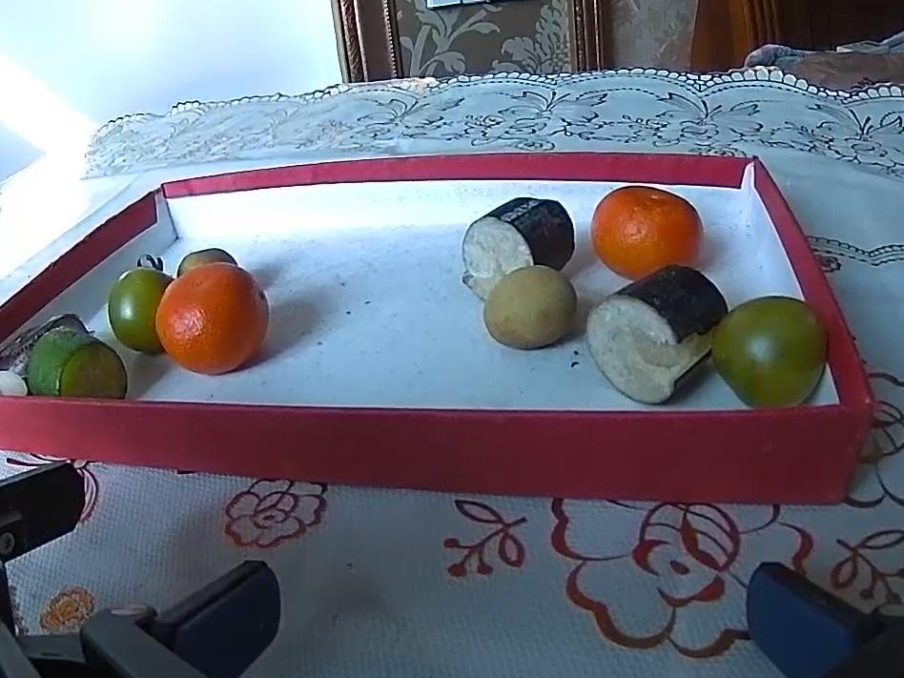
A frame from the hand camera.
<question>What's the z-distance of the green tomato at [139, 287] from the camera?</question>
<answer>0.252 meters</answer>
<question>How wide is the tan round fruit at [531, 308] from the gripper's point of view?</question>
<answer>0.031 meters</answer>
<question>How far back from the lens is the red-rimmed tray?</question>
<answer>0.238 meters</answer>
